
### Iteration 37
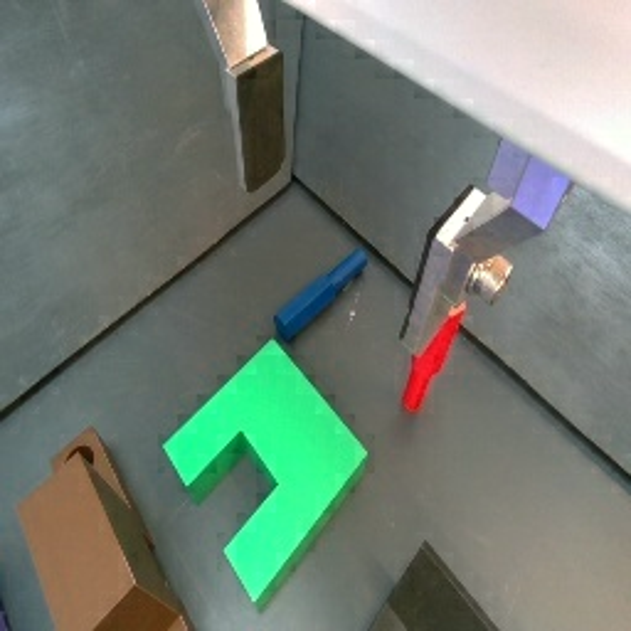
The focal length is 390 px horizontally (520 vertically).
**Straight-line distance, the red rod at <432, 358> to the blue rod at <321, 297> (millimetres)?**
115

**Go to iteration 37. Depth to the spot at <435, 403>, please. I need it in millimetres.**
315


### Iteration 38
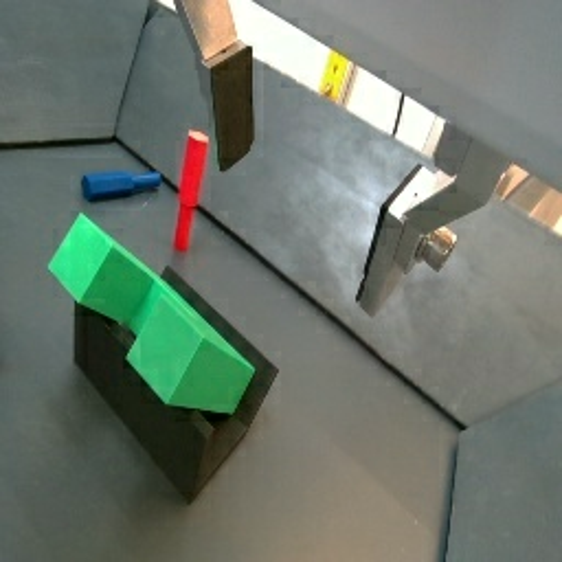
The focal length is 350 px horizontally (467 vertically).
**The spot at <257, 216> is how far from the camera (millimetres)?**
446

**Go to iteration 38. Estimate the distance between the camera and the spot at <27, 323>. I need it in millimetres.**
256

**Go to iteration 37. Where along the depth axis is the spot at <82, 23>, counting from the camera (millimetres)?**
307

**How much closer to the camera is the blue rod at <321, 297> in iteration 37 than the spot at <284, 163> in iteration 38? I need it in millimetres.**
120

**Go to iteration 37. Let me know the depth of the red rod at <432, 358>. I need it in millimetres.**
258

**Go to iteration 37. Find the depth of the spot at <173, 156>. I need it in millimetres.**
357

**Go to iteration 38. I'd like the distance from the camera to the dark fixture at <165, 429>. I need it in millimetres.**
205

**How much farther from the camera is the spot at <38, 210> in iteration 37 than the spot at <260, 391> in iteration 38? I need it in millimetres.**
46

